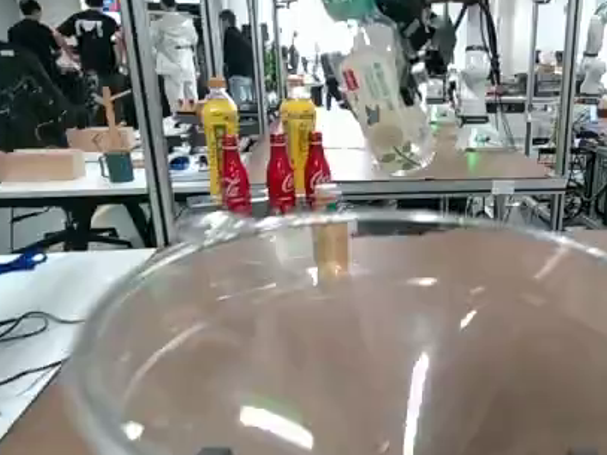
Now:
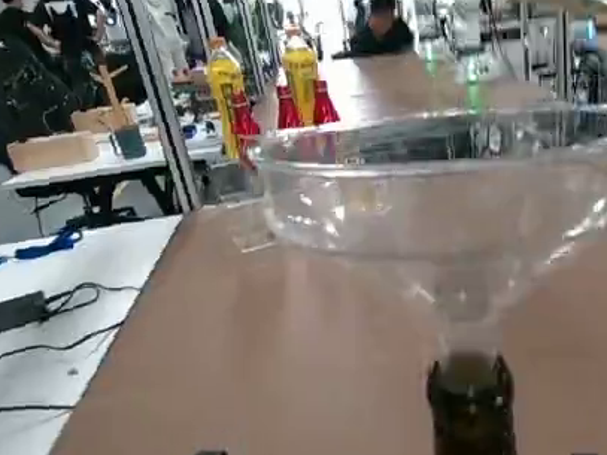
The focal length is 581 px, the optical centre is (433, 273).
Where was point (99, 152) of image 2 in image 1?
[85, 172]
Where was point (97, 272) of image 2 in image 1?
[50, 301]
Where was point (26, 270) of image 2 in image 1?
out of view
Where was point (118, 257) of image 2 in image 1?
[76, 287]
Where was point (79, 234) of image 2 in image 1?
[43, 256]
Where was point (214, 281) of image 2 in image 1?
hidden
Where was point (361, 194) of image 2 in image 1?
moved
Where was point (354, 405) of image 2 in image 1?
out of view
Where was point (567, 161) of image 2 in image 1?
moved
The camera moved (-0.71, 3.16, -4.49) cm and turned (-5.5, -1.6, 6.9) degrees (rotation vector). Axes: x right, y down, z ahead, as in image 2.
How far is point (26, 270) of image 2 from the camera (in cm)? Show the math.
Same point in image 1: out of view, so can't triangulate
Depth by eye ≈ 113.5 cm
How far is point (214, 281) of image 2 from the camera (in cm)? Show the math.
Same point in image 1: hidden, so can't triangulate
Depth by eye ≈ 99.3 cm
